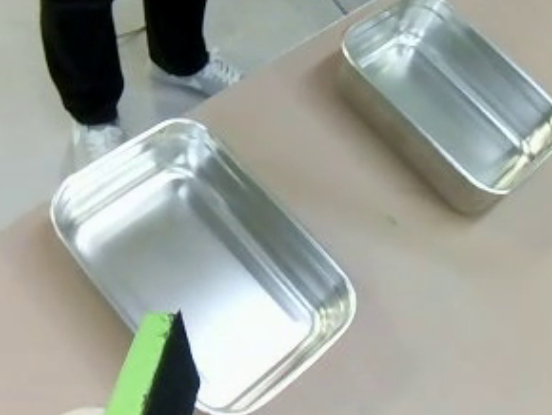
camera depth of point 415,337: 0.490m
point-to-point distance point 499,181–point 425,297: 0.128m
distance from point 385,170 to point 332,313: 0.147m
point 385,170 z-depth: 0.548m
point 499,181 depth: 0.560m
